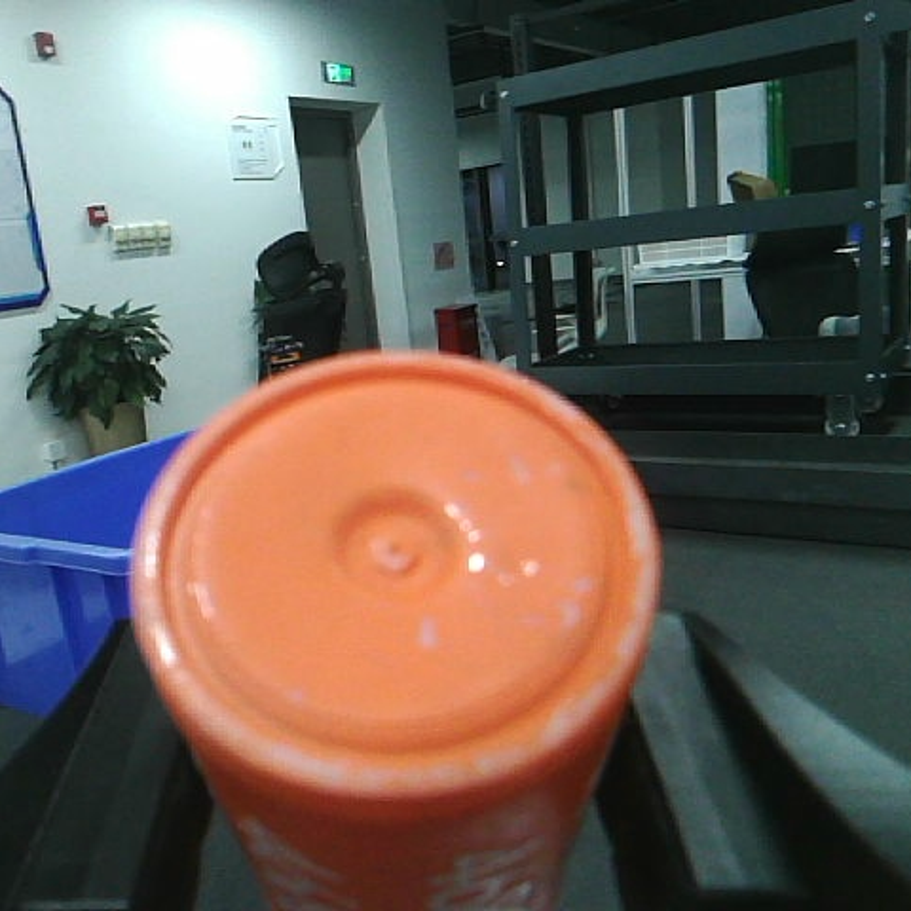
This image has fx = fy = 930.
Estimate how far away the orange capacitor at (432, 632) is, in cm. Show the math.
Real size ≈ 4.5 cm
Opposite edges: (137, 632), (648, 632)
Size in pixels = 648 - 137 = 511 px
Distance = focal length × real size / size in pixels = 930 × 4.5 / 511 = 8.2 cm
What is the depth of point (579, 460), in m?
0.092
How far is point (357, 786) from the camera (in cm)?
7.3
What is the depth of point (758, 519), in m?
1.065
